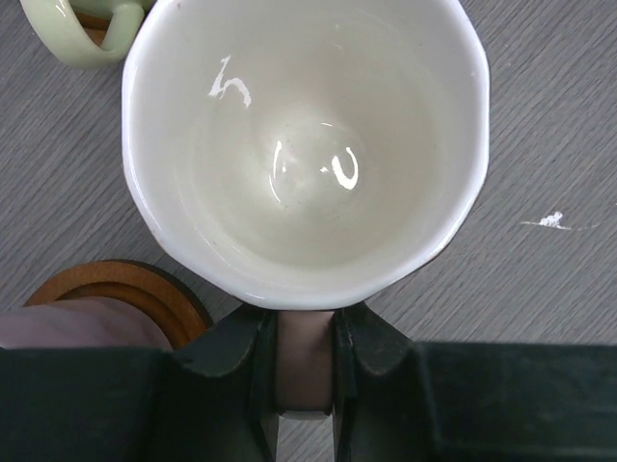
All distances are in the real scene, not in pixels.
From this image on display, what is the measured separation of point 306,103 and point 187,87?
0.038 meters

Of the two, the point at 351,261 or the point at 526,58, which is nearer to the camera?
the point at 351,261

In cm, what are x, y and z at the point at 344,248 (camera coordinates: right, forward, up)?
(1.0, 11.6, -0.5)

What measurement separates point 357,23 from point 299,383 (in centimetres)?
9.0

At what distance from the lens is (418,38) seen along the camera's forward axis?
0.095 m

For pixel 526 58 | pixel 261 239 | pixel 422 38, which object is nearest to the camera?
pixel 422 38

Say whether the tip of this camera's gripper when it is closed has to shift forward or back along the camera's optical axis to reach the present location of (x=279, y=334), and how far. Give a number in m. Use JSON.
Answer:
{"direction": "back", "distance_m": 0.050}

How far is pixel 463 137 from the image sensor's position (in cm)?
9.0

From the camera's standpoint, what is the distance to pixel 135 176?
0.092 metres

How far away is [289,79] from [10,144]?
18.1 centimetres

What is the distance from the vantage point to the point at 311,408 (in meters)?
0.099

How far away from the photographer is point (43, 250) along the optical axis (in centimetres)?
21.9

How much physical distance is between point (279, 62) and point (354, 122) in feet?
0.095

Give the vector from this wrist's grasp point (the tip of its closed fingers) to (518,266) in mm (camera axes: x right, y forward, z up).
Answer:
(103, 52, 2)

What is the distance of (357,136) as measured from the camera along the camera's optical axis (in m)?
0.131

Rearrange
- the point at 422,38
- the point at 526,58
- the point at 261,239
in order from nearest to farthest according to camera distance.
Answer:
the point at 422,38 < the point at 261,239 < the point at 526,58

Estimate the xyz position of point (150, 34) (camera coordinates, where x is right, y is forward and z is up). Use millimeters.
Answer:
(-34, 91, 43)

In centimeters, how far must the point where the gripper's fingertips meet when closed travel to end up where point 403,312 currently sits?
7.7

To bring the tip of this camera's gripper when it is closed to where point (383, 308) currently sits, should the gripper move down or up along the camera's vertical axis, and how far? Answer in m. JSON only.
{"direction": "down", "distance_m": 0.020}

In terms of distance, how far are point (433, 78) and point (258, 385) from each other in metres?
0.078

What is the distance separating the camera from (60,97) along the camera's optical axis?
0.217 metres

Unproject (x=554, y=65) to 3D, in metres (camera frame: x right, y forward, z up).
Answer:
(0.119, 0.198, 0.080)

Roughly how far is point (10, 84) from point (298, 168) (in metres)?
0.184

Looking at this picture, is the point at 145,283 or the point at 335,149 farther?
the point at 145,283

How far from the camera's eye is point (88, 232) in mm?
217

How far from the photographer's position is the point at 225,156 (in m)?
0.122

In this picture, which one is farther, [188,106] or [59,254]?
[59,254]
